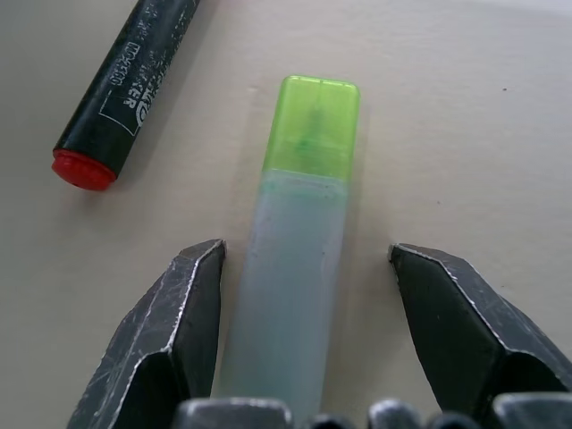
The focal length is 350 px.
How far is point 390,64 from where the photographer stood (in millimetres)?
126

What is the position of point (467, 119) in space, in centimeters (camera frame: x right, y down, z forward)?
(6.4, -3.3, 12.0)

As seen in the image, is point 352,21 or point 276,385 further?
point 352,21

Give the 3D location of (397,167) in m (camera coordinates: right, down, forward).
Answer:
(0.037, -0.015, 0.113)

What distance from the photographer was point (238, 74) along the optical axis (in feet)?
0.403

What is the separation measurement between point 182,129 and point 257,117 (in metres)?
0.025

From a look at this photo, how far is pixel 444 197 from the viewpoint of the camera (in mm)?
110

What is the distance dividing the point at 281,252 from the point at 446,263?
0.039m

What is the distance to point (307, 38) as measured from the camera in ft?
0.422

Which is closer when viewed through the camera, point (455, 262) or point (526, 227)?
point (455, 262)

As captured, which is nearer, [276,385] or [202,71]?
[276,385]

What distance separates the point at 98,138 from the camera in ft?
0.324

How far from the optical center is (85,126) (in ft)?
0.322

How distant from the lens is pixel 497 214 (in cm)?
10.9

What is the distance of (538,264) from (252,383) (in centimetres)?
8.9

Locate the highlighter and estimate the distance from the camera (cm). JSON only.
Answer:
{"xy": [298, 269], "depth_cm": 8.9}

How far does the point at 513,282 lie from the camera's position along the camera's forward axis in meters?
0.102
